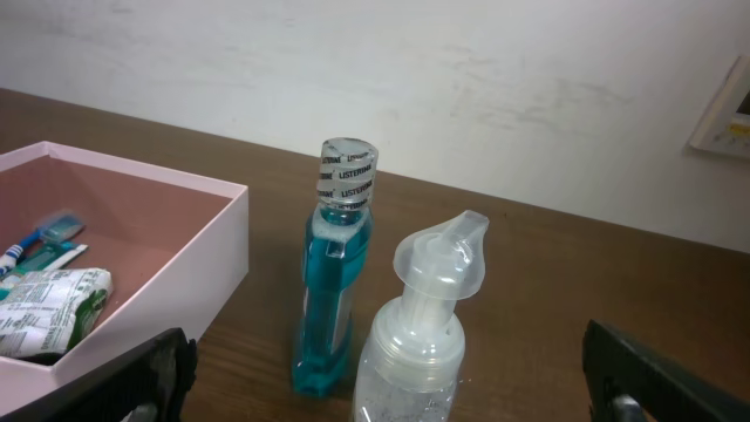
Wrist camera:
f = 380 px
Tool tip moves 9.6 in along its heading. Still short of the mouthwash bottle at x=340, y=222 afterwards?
No.

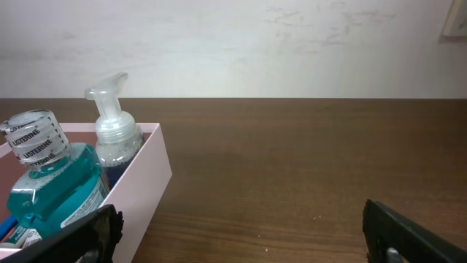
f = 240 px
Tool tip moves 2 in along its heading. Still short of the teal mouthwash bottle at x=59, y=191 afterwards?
Yes.

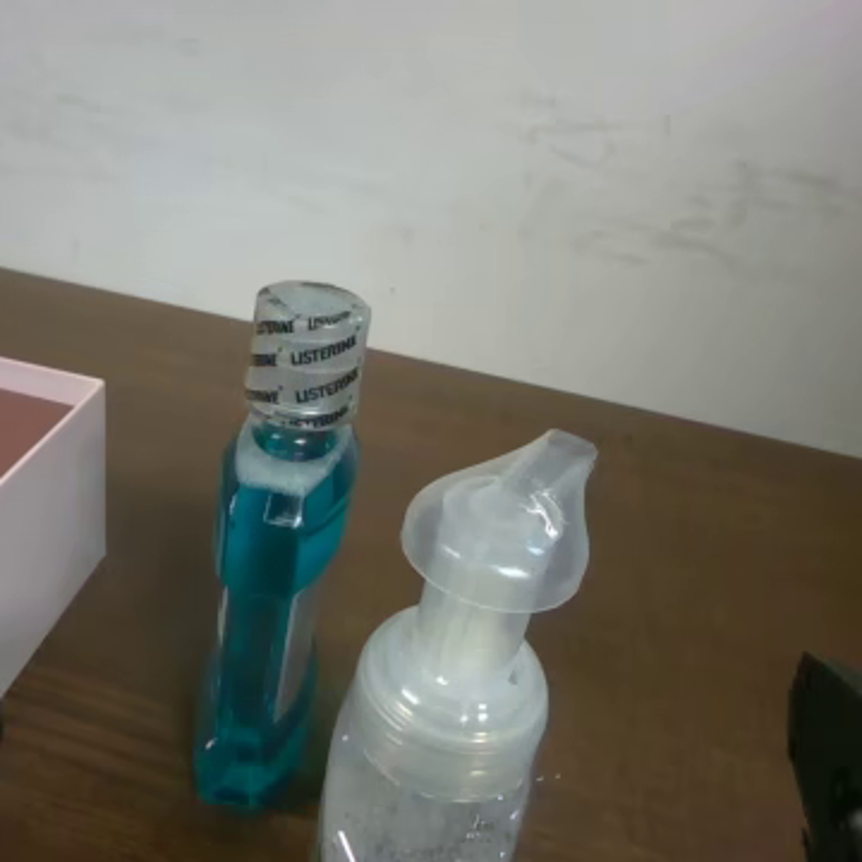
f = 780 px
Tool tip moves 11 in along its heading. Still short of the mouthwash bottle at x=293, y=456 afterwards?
No.

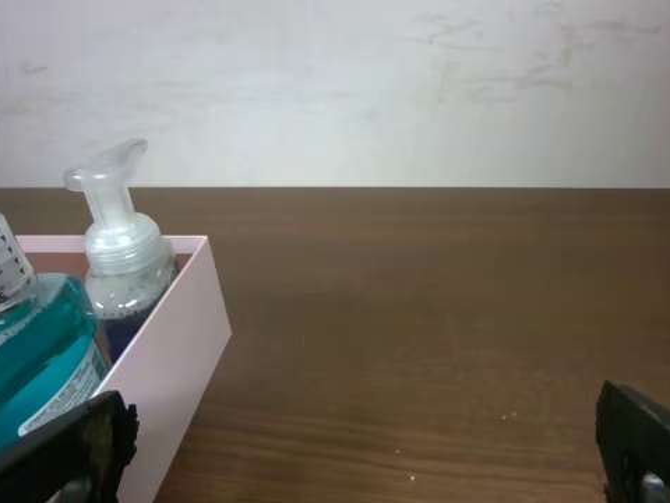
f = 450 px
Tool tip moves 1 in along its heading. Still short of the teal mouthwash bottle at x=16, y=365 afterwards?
Yes.

